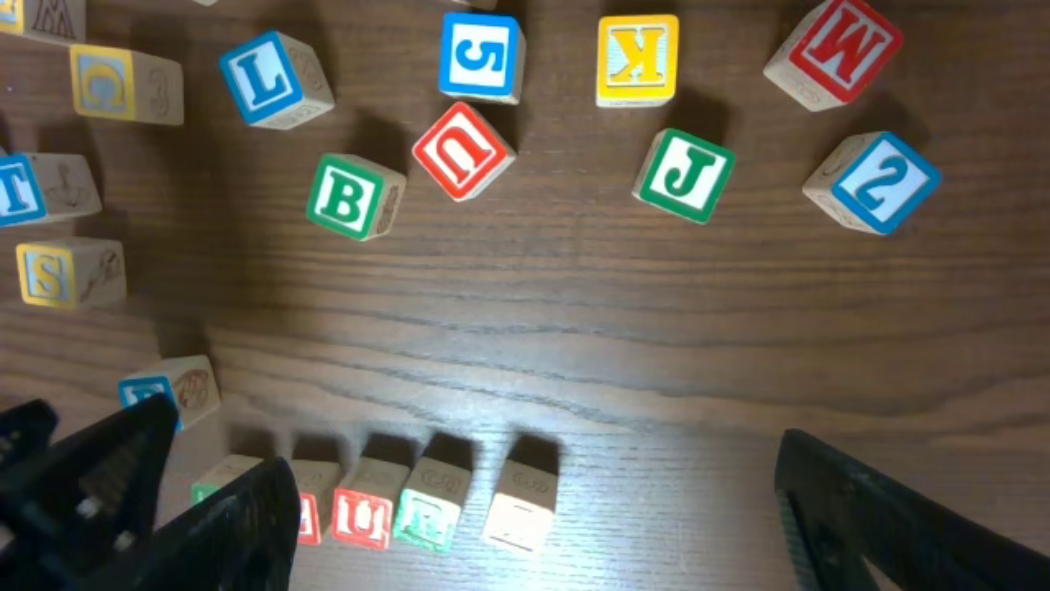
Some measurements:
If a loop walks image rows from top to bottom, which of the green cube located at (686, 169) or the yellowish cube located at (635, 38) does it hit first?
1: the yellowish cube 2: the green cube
1
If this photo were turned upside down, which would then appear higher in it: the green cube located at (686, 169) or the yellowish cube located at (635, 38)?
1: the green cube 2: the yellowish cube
1
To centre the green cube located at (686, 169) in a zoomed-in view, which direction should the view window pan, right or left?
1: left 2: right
2
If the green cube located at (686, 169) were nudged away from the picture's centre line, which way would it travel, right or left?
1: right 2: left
1
